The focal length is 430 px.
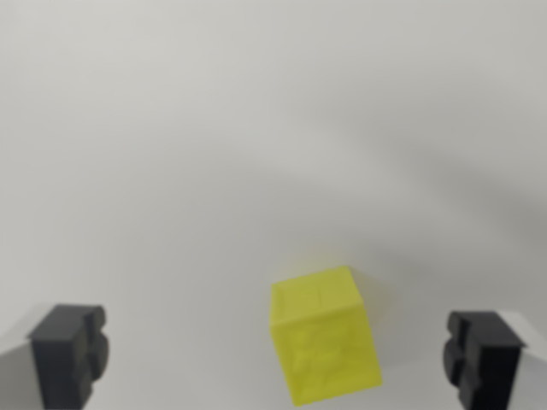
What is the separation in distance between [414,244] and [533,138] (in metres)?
0.095

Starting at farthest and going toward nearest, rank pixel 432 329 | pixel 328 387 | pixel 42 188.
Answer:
pixel 432 329 > pixel 42 188 > pixel 328 387

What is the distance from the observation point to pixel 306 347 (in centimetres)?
23.8

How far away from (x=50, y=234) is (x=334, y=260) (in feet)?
0.600

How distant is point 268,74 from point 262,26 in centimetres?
2.7

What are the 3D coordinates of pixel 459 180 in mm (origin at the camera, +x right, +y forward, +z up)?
(111, 271, 16)

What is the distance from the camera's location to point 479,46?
25.1cm

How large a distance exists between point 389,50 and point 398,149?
58mm

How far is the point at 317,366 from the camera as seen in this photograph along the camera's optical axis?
24.1 cm

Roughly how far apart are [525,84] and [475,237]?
0.315ft

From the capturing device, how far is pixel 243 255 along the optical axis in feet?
0.926

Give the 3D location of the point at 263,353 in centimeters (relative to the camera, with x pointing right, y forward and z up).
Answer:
(-1.2, 30.0, -10.2)

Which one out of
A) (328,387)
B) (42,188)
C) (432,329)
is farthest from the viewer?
(432,329)

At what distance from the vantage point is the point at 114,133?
10.32 inches

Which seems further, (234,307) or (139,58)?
(234,307)

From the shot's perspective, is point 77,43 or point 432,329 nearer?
point 77,43

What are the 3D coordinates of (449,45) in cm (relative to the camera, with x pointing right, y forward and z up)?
(9.7, 25.1, 9.3)

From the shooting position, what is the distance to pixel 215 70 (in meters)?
0.253

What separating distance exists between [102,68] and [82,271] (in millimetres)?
129

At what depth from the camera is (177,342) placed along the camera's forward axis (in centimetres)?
29.8

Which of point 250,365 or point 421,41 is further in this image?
point 250,365

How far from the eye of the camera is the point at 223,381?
1.002 ft

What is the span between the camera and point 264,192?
0.272 metres
